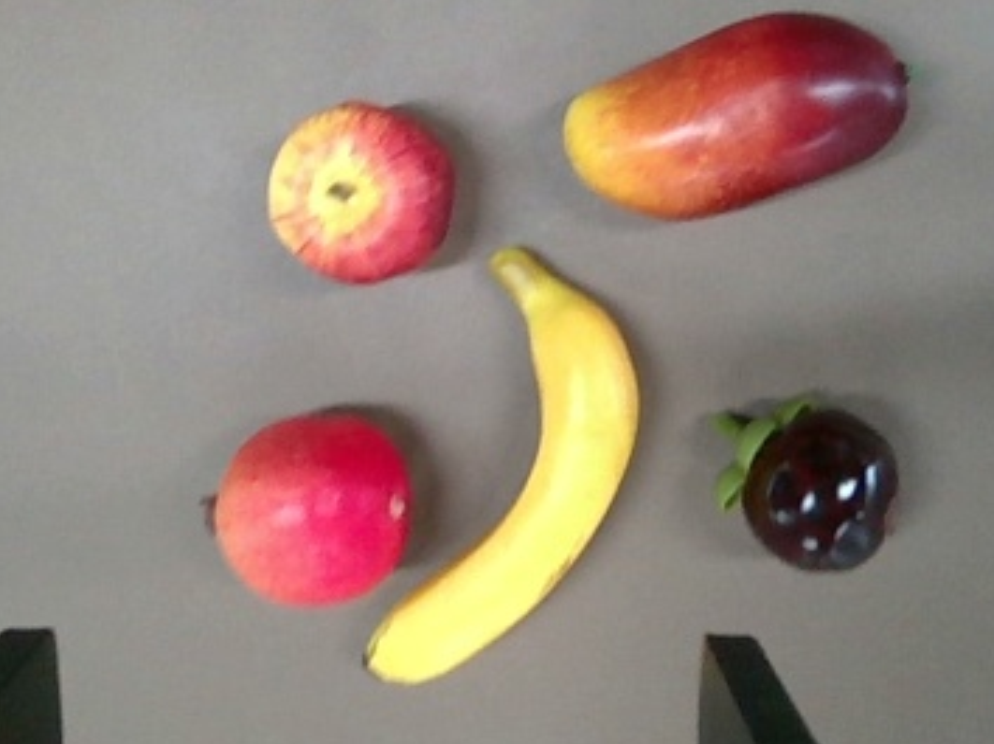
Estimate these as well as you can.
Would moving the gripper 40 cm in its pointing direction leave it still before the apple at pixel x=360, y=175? No.
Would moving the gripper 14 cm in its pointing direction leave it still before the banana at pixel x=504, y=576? Yes.
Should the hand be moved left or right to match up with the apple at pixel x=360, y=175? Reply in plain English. For alignment with the apple at pixel x=360, y=175, the direction of travel is left.
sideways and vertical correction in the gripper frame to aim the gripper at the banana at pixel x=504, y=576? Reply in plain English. The in-plane displacement from the gripper axis to the banana at pixel x=504, y=576 amounts to 1.3 in right and 3.2 in down.
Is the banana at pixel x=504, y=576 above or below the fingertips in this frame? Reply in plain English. In the frame, the banana at pixel x=504, y=576 is above the fingertips.
